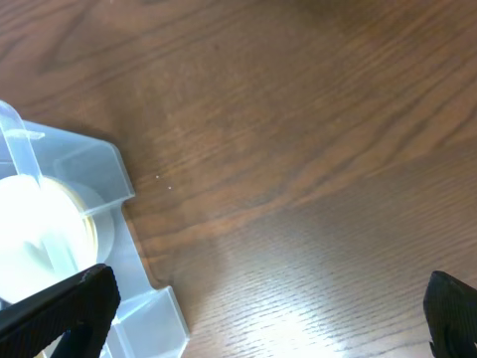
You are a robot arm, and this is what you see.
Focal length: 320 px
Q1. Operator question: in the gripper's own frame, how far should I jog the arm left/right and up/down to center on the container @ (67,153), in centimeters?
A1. 18.3 cm left, 3.0 cm down

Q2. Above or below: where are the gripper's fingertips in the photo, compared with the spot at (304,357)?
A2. Above

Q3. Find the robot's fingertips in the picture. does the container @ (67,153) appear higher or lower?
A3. Higher

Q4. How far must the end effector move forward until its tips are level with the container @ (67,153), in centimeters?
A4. Roughly 20.1 cm

